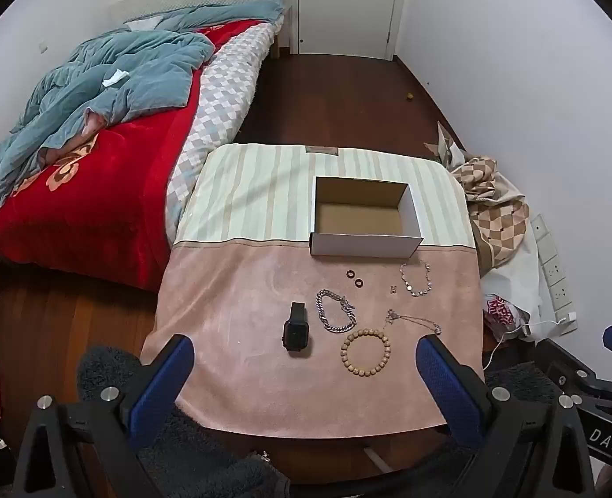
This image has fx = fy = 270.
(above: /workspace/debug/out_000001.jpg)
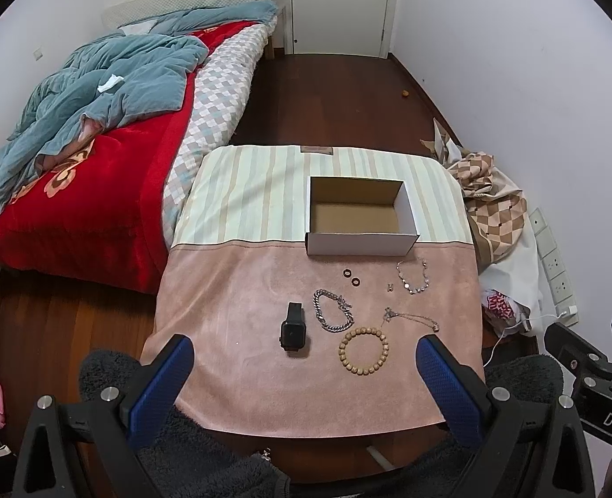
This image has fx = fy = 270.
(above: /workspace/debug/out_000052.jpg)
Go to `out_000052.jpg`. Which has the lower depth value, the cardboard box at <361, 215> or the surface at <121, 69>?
The cardboard box at <361, 215>
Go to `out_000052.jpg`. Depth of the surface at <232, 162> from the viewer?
0.578 metres
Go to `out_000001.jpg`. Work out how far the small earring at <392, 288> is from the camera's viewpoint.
0.432 metres
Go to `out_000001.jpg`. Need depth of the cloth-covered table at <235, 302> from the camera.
0.416 metres
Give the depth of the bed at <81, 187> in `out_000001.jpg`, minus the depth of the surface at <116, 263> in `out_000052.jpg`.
-0.096 metres
